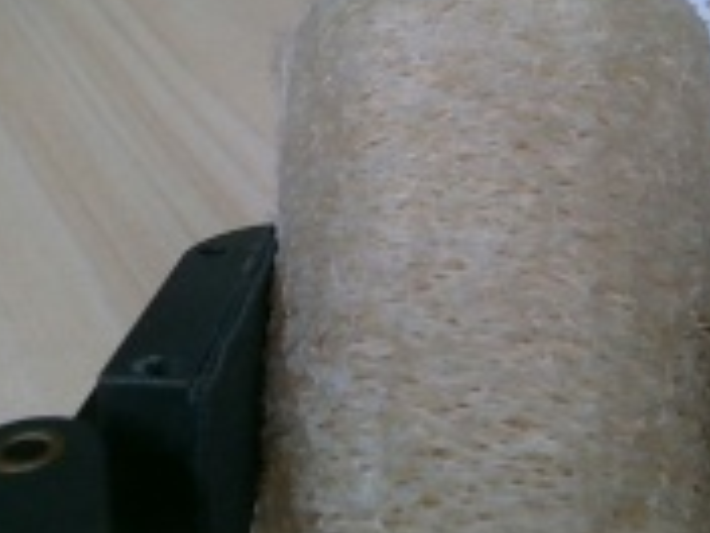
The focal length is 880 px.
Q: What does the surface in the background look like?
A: Light wood with visible grain.
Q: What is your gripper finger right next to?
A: It is right next to the left side of a tan, rough-textured, rounded object.
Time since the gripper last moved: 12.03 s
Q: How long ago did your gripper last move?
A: 12.03 s ago
Q: At what distance from the camera does the tan loofah sponge @ (x=498, y=349) appear? Answer in a sentence.
A: The tan loofah sponge @ (x=498, y=349) appears at a camera distance of 2.5 inches.
Q: If you stretched a string from pixel (x=348, y=50) straight to the tan loofah sponge @ (x=498, y=349), how long would it be? Answer in a sentence.
A: The actual distance between pixel (x=348, y=50) and the tan loofah sponge @ (x=498, y=349) is close to 1.1 inches.
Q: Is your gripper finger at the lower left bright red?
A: No, it's black.
